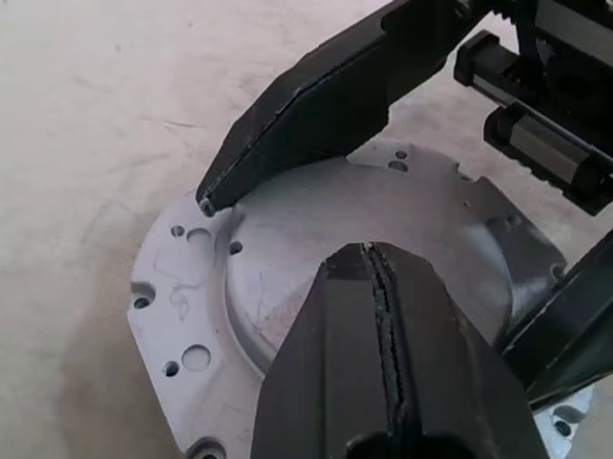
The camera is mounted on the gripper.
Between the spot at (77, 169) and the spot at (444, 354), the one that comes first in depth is the spot at (444, 354).
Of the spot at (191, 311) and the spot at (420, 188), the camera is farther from the spot at (420, 188).
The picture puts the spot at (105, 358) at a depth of 0.137 metres.
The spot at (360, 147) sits 0.139 metres from the camera.
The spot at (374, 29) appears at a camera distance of 0.122 metres.
